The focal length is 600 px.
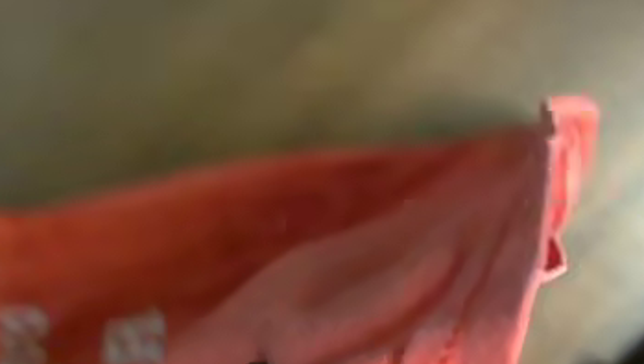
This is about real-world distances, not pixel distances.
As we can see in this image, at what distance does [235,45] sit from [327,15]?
7.8 centimetres

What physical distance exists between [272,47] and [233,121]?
66 millimetres

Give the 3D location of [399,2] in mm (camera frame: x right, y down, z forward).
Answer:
(57, -135, 453)

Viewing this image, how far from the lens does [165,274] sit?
46.3cm

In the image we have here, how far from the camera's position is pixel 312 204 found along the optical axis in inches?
17.35

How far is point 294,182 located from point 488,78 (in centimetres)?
15.8

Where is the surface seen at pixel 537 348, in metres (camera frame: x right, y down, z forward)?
(0.146, 0.113, 0.418)

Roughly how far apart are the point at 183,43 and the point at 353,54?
0.468 ft

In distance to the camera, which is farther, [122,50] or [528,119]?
[122,50]

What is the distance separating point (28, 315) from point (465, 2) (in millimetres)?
423

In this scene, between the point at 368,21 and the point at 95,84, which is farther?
the point at 95,84

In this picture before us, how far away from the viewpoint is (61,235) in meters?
0.48

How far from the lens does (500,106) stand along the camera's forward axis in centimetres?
43.3

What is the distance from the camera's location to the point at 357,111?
454mm

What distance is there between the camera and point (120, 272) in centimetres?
47.1

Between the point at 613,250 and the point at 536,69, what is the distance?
0.438 ft

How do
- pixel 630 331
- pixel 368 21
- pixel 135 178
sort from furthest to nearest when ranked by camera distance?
pixel 135 178, pixel 368 21, pixel 630 331

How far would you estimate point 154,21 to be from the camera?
1.628ft

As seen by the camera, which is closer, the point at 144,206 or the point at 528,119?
the point at 528,119

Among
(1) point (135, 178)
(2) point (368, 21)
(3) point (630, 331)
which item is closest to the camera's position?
(3) point (630, 331)

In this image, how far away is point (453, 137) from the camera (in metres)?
0.44

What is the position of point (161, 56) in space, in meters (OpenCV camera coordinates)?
(-0.135, -0.105, 0.492)

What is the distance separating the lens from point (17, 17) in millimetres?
526
